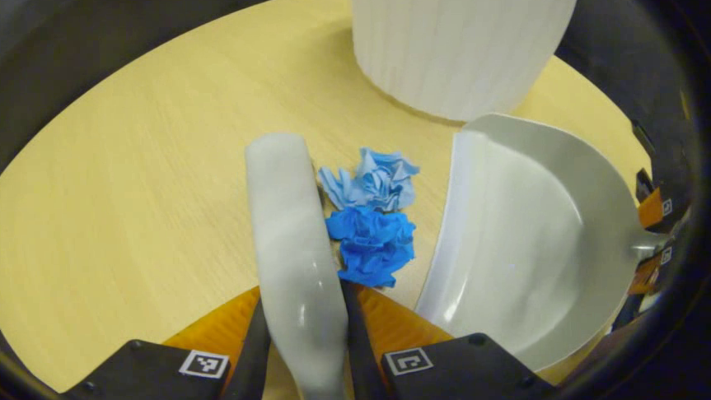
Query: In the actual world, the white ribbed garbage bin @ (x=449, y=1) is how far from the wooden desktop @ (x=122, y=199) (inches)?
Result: 12.9 in
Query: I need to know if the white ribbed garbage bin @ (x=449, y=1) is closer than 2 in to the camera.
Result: nope
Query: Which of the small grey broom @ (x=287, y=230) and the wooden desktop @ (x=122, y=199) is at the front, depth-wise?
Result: the small grey broom
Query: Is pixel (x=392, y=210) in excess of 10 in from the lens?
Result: nope
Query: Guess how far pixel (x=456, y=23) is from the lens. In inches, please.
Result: 5.2 in
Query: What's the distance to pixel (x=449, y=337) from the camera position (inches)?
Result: 3.7 in
